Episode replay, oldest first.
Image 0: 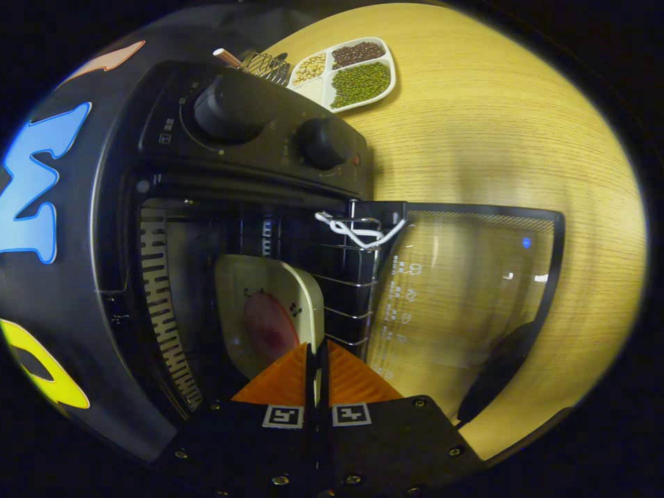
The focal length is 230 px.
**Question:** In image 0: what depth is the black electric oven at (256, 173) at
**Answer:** Approximately 9.2 centimetres.

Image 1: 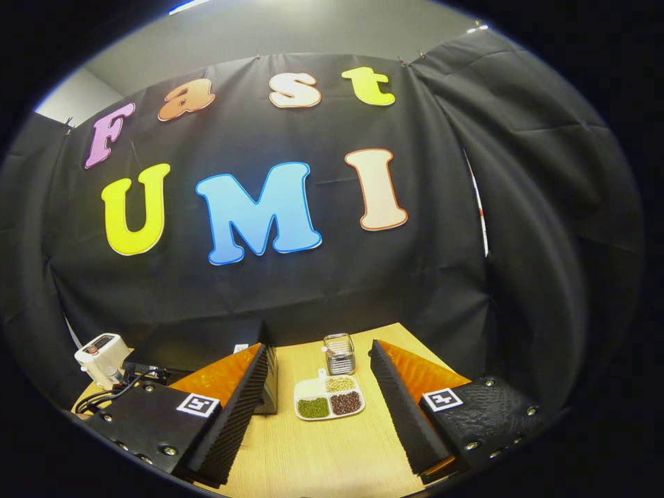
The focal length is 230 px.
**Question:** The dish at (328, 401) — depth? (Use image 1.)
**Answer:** I'd estimate 39.6 centimetres.

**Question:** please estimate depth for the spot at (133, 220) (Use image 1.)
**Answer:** It's roughly 49.7 centimetres from the lens.

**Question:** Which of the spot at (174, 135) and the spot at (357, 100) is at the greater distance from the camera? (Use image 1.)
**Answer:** The spot at (357, 100) is farther.

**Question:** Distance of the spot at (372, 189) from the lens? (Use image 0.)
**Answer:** 19.6 centimetres from the camera.

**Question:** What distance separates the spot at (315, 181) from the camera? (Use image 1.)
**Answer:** 63.4 centimetres or so.

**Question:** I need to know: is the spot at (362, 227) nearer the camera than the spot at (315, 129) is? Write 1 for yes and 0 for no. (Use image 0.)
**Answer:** 0

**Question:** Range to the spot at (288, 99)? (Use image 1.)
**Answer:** The spot at (288, 99) sits about 59.3 centimetres away.

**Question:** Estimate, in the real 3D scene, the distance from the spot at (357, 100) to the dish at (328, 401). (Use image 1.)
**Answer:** About 105.7 centimetres apart.

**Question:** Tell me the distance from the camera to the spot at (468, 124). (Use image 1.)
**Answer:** Depth: 61.7 centimetres.

